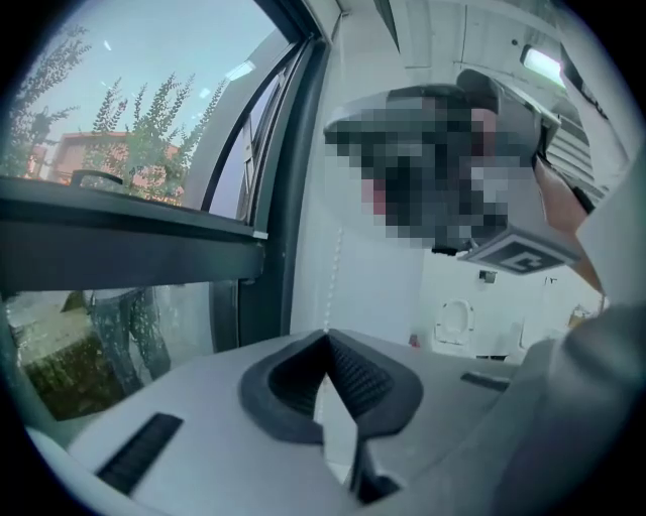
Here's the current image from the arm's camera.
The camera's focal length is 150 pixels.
**Question:** Find the distance between the spot at (x=384, y=256) and the camera. Answer in a sentence.
**Answer:** In camera coordinates, the spot at (x=384, y=256) has a depth of 0.242 m.

**Question:** What distance separates the spot at (x=309, y=222) from the spot at (x=439, y=329)? Answer in a sentence.
**Answer:** Measured point to point, the spot at (x=309, y=222) and the spot at (x=439, y=329) are 1.583 m apart.

**Question:** Please give distance of the spot at (x=425, y=310) from the spot at (x=232, y=161). Answer in a sentence.
**Answer:** Measured point to point, the spot at (x=425, y=310) and the spot at (x=232, y=161) are 1.658 m apart.

**Question:** Is the spot at (x=425, y=310) located more distant from the camera compared to the spot at (x=326, y=204)? Yes or no?
**Answer:** yes

**Question:** What's the as-the-crow-flies distance from the spot at (x=237, y=233) to the spot at (x=326, y=204)? Answer in a sentence.
**Answer:** The spot at (x=237, y=233) and the spot at (x=326, y=204) are 0.165 m apart.

**Question:** Which sits further from the lens, the spot at (x=309, y=222) or the spot at (x=439, y=329)? Answer in a sentence.
**Answer:** Between the spot at (x=439, y=329) and the spot at (x=309, y=222), the greater distance from the camera belongs to the spot at (x=439, y=329).

